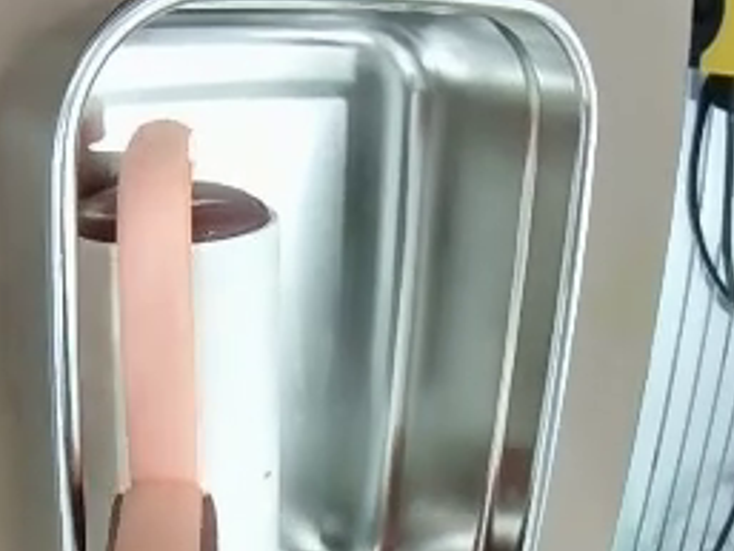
3D distance between the pink handle at pixel x=158, y=549 and point x=201, y=32: 118 mm
farther target (point x=572, y=266, the pink handle at pixel x=158, y=549): point x=572, y=266
far object point x=718, y=298 vs point x=127, y=206: point x=718, y=298
distance camera to point x=641, y=261: 355 mm
point x=464, y=492 z-depth: 278 mm
point x=706, y=318 camera depth: 663 mm
point x=201, y=32 depth estimate: 226 mm
